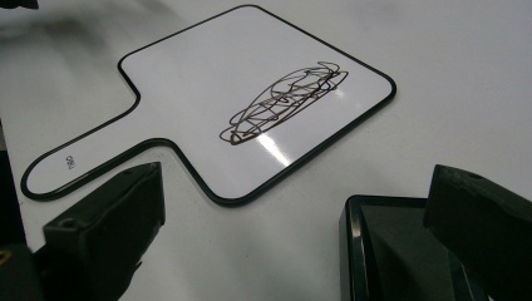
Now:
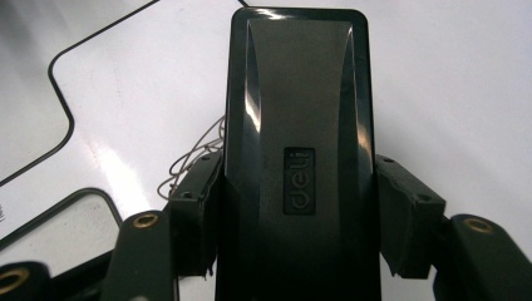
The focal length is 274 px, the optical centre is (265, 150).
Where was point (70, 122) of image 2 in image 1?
[137, 95]
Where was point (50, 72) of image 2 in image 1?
[119, 65]
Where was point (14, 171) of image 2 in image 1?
[84, 132]
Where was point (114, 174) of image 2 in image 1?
[178, 128]
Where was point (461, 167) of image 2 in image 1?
[485, 111]
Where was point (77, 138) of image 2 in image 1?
[143, 106]
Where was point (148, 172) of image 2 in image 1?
[209, 125]
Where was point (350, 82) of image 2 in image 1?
moved
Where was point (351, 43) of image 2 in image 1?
moved
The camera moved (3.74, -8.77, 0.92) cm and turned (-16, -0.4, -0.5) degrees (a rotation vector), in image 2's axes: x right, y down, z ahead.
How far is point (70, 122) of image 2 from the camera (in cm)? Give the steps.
In image 1: (137, 95)
Lens distortion: small
Without the rotation = (137, 95) rotated by (16, 0.4, 0.5) degrees = (127, 7)
Disparity in y = 7 - 122 = -115 px
Pixels from centre = 7 - 150 = -143 px
Depth = (focal length * move down - pixels from centre * move ahead) / disparity = (274 * (-8.77) - (-143) * 0.92) / (-115) = (-2402.98 - (-131.56)) / (-115) = -2271.42 / (-115) = 19.8 cm
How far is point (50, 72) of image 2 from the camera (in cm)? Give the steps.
In image 1: (119, 65)
Lens distortion: small
Without the rotation = (119, 65) rotated by (16, 0.4, 0.5) degrees = (102, -31)
Disparity in y = -31 - 72 = -103 px
Pixels from centre = -31 - 150 = -181 px
Depth = (focal length * move down - pixels from centre * move ahead) / disparity = (274 * (-8.77) - (-181) * 0.92) / (-103) = (-2402.98 - (-166.52)) / (-103) = -2236.46 / (-103) = 21.7 cm
